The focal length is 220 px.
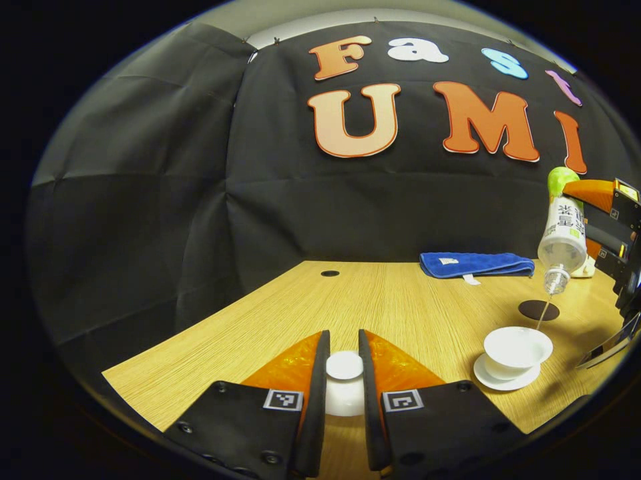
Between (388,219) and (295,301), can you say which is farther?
(388,219)

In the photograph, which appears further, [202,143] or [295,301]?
[202,143]

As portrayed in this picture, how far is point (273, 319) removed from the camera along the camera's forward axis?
367mm

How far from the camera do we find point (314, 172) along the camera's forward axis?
27.83 inches

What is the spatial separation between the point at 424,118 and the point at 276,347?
797 millimetres

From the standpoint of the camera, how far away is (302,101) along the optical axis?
646 mm

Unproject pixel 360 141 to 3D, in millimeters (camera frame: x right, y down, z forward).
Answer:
(124, -376, 632)

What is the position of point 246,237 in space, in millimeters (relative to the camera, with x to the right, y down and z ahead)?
(-268, -10, 744)

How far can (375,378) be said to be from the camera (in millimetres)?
81

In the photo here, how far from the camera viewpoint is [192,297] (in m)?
0.547

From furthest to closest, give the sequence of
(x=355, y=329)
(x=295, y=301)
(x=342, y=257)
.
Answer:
(x=342, y=257)
(x=295, y=301)
(x=355, y=329)

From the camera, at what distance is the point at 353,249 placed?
2.460 feet

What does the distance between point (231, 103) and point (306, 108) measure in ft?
1.008

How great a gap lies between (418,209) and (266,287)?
53.4 cm

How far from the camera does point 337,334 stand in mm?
314

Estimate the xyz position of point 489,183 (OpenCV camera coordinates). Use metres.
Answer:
(0.538, -0.217, 0.507)

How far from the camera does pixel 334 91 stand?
601 millimetres

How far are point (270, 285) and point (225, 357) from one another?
32.4cm

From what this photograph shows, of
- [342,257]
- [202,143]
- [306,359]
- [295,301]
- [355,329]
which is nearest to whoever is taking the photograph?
[306,359]

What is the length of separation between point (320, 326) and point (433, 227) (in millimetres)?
517

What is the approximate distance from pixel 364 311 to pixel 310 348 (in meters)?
0.308

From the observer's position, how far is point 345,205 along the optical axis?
711 mm
